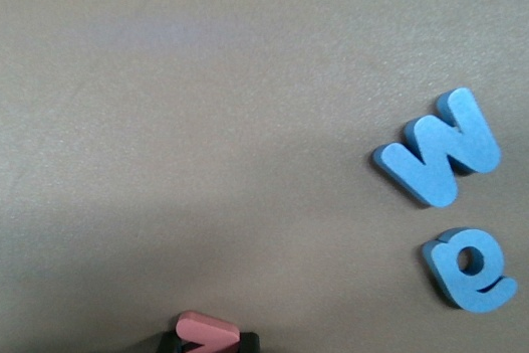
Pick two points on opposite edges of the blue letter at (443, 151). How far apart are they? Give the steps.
Actual span ≈ 3.6 cm
Edge pixels: (403, 185), (484, 118)
Span in the image = √((484 − 403)² + (185 − 118)²) = 105 px
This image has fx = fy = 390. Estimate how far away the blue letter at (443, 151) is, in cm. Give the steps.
Depth = focal length × actual span / span in the image = 390 × 3.6 / 105 = 13.4 cm
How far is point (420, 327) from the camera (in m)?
0.15
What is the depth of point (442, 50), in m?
0.14
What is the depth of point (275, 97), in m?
0.14
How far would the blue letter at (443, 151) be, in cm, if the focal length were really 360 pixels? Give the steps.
Depth = focal length × actual span / span in the image = 360 × 3.6 / 105 = 12.3 cm
